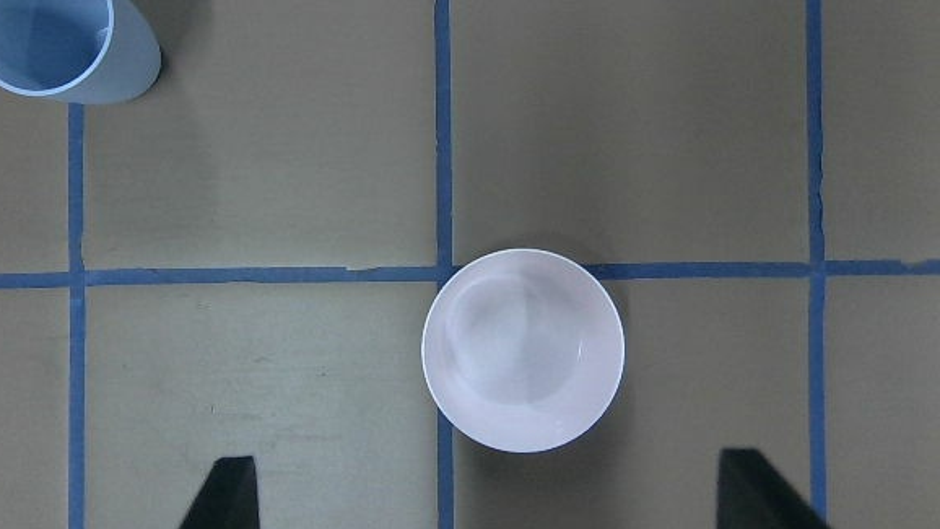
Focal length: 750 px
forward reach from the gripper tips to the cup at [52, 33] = 31.8 centimetres
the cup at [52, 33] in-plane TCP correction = 24.4 centimetres left, 12.4 centimetres up
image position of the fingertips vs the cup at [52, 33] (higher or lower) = lower
